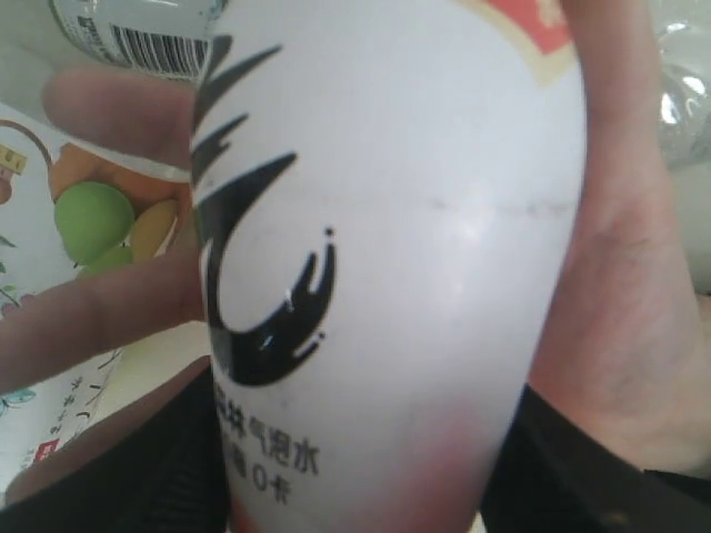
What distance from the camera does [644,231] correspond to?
0.117m

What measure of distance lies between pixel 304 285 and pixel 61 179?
0.363 feet

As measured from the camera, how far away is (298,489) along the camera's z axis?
0.249 ft

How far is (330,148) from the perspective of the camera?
6.3 centimetres

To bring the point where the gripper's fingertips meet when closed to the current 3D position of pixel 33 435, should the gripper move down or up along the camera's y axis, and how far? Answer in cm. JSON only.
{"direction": "down", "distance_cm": 2.6}

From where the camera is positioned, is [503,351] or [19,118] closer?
[503,351]

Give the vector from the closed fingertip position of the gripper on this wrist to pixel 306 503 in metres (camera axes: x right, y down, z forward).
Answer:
(-0.006, 0.004, -0.044)

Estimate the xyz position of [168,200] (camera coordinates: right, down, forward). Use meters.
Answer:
(-0.055, -0.013, 0.162)

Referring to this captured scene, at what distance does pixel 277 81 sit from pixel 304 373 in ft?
0.118

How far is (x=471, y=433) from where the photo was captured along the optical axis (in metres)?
0.077

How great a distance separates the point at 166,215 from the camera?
0.538ft

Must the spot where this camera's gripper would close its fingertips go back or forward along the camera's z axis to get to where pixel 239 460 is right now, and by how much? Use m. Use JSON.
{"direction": "back", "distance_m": 0.038}

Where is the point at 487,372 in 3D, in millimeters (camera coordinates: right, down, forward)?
(18, 17, 73)

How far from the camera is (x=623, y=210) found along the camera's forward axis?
11.6 centimetres

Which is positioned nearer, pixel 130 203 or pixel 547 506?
pixel 547 506

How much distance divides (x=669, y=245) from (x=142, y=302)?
0.112 metres

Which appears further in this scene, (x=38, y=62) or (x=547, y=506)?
(x=38, y=62)

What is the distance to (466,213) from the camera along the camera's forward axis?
64 mm

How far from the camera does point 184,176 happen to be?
164 millimetres

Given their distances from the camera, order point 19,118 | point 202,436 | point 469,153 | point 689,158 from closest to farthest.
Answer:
point 469,153, point 202,436, point 19,118, point 689,158

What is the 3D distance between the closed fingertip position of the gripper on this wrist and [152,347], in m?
0.129

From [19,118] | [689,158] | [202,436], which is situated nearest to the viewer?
[202,436]

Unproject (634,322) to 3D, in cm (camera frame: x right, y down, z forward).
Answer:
(6.3, 1.7, 12.3)

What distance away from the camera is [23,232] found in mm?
150

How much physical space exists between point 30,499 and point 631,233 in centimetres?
11.5

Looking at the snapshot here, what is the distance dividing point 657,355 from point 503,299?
3.20 inches

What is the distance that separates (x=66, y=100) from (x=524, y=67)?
0.084 metres
